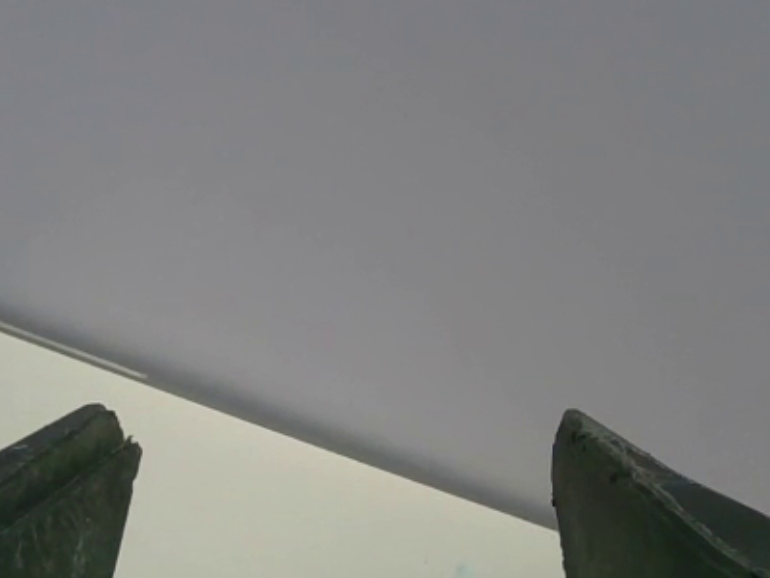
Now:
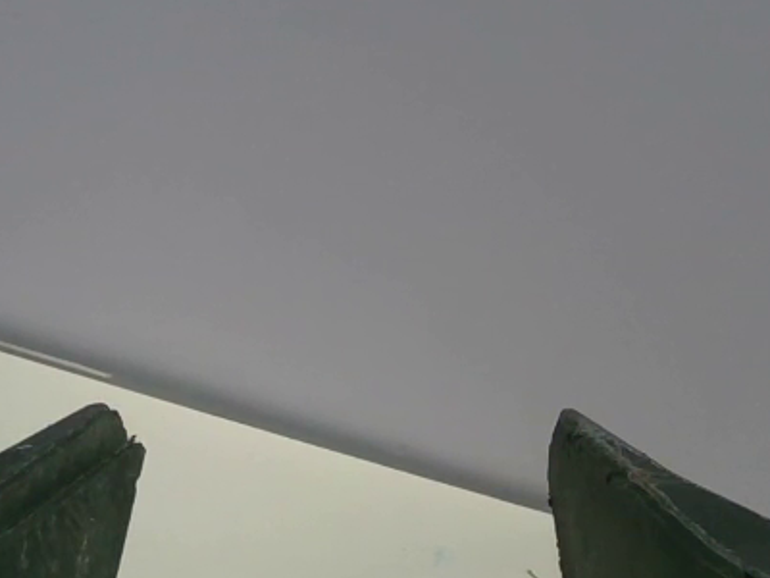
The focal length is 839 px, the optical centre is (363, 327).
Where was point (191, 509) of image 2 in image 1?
[215, 511]
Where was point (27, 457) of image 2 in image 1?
on the gripper
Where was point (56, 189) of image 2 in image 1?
[102, 193]
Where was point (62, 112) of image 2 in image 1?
[112, 118]
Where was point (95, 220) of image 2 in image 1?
[137, 224]
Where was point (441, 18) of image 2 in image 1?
[480, 38]
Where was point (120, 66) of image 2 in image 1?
[168, 76]
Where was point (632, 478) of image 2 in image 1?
on the gripper
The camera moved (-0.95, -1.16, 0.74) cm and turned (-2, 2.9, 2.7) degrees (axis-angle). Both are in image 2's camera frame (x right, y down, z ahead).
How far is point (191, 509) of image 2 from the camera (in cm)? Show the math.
In image 1: (215, 511)
Lens distortion: small
With the camera's turn undone = (215, 511) rotated by (2, -2.9, -2.7) degrees = (180, 490)
Disparity in y = 490 - 509 = -19 px
Pixels from centre = 490 - 327 = 163 px
Depth = (focal length · move down - pixels from centre · move ahead) / disparity = (839 · (-1.16) - 163 · 0.74) / (-19) = (-973.24 - 120.62) / (-19) = -1093.86 / (-19) = 57.6 cm
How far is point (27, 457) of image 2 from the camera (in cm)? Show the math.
In image 1: it moves with the camera, so can't triangulate
Estimated depth ≈ 11.4 cm
